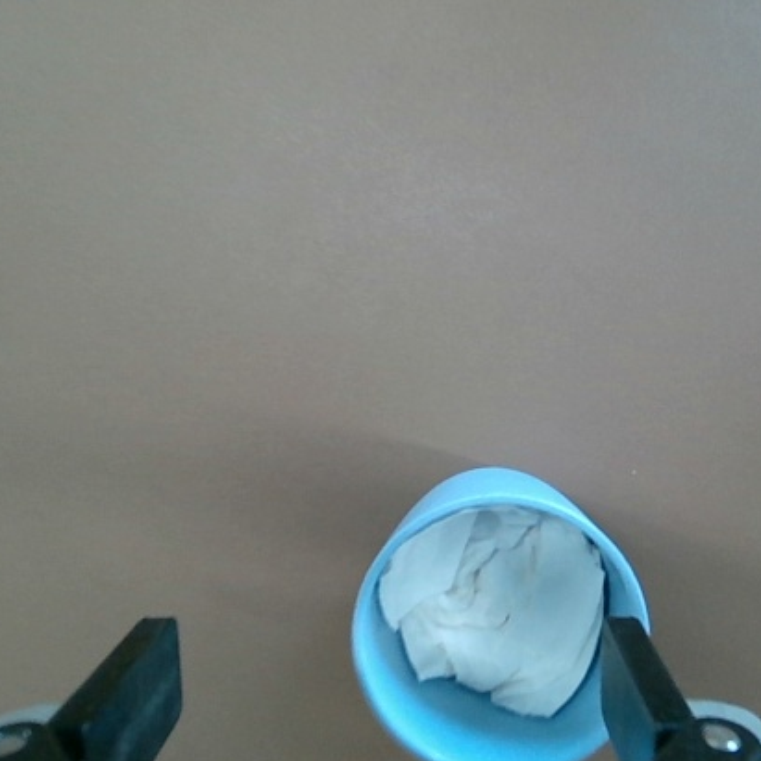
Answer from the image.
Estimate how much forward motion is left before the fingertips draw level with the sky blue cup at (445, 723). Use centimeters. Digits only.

3.9

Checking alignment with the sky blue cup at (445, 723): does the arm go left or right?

right

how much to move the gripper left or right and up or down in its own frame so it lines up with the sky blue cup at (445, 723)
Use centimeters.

1.3 right; 4.6 down

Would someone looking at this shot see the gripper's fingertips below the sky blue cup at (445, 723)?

no

